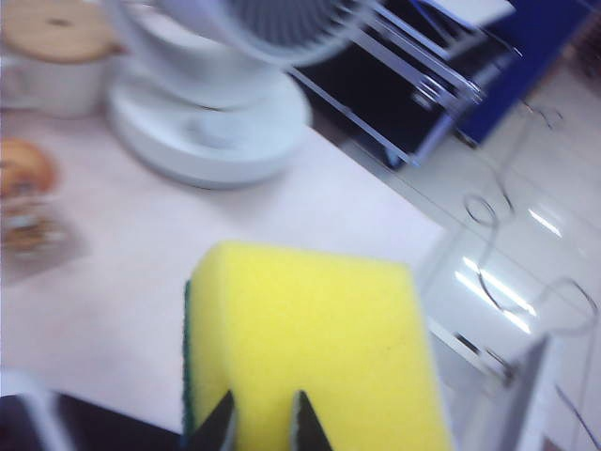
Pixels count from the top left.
Q1. What's the camera depth reading for the surface at x=275, y=334? No need to be exact.
A1. Roughly 4 inches

Q2. What's the camera depth reading for the sponge @ x=310, y=349? No need to be exact.
A2. Roughly 4 inches

Q3. What's the camera depth reading for the surface at x=253, y=107? No need to be exact.
A3. Roughly 18 inches

Q4. What's the camera depth reading for the surface at x=59, y=35? No need to be exact.
A4. Roughly 15 inches

